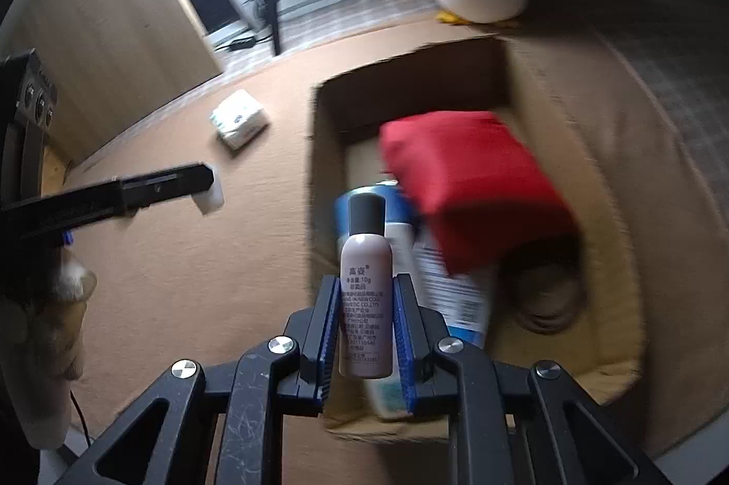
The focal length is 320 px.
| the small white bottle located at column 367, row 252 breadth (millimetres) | 17 |
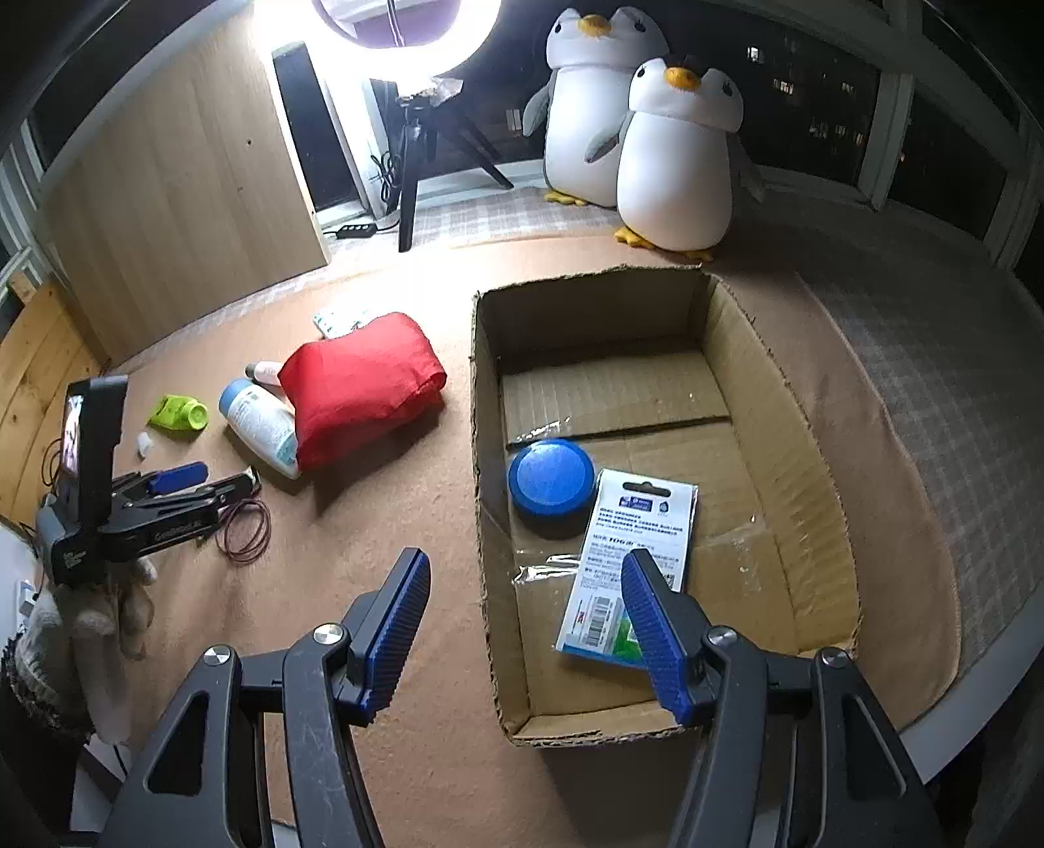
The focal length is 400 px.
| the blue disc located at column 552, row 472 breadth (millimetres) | 48 |
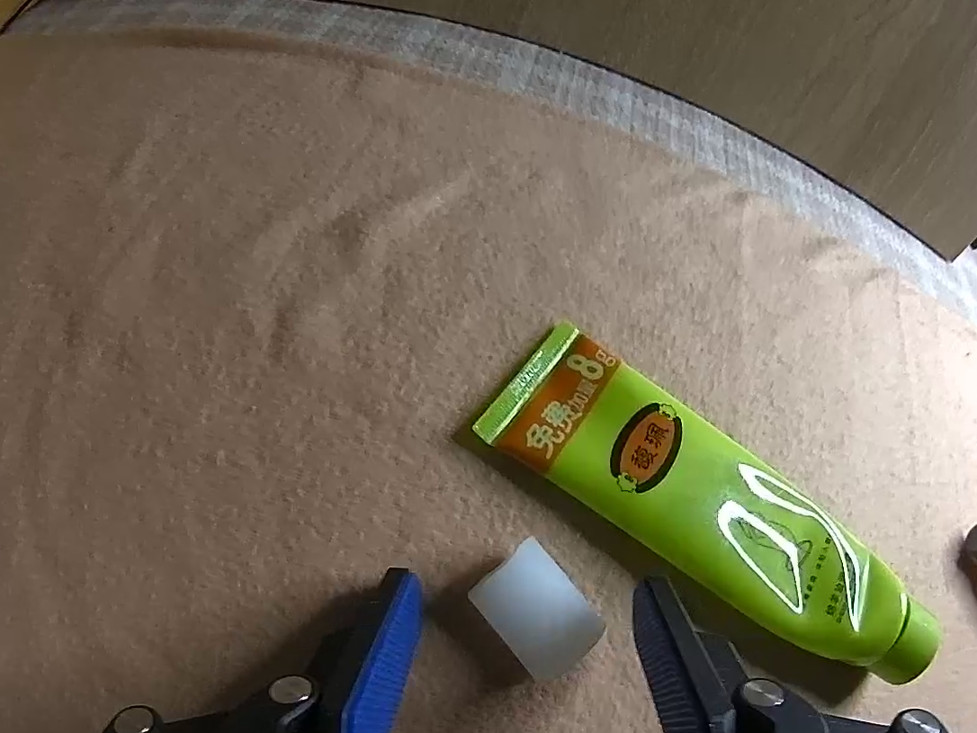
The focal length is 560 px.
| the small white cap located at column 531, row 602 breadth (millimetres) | 20 |
